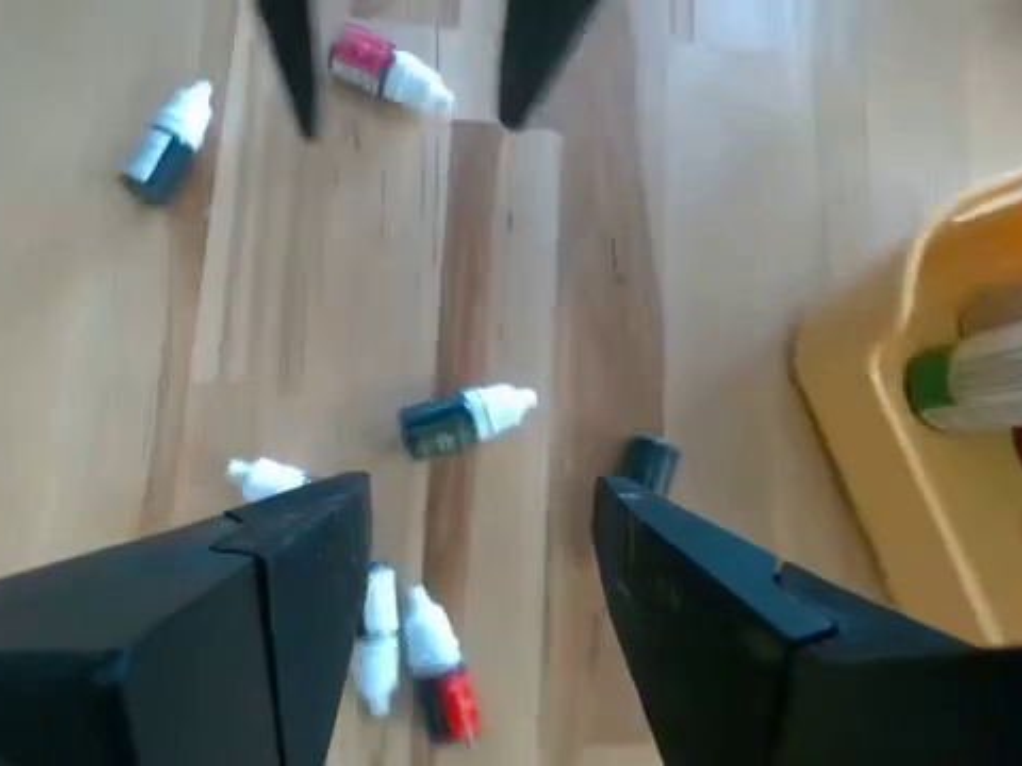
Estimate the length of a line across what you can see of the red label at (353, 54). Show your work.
Actual size ~ 2.1 cm
Edges: (333, 45), (385, 68)
Apparent size = sqrt((385 - 333)**2 + (68 - 45)**2) = 57 px
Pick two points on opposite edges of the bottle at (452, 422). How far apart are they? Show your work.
Actual size ~ 4.9 cm
Edges: (402, 437), (535, 399)
Apparent size = sqrt((535 - 402)**2 + (437 - 399)**2) = 138 px
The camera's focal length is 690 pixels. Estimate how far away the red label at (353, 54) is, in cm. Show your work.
Depth = focal length * actual size / apparent size = 690 * 2.1 / 57 = 25.4 cm
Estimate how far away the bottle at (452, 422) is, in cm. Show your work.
Depth = focal length * actual size / apparent size = 690 * 4.9 / 138 = 24.5 cm
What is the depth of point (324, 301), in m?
0.25
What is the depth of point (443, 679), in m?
0.23
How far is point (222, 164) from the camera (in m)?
0.26
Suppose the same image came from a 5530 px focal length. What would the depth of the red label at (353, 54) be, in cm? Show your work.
Depth = focal length * actual size / apparent size = 5530 * 2.1 / 57 = 203.7 cm
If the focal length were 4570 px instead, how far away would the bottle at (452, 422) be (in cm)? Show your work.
Depth = focal length * actual size / apparent size = 4570 * 4.9 / 138 = 162.3 cm
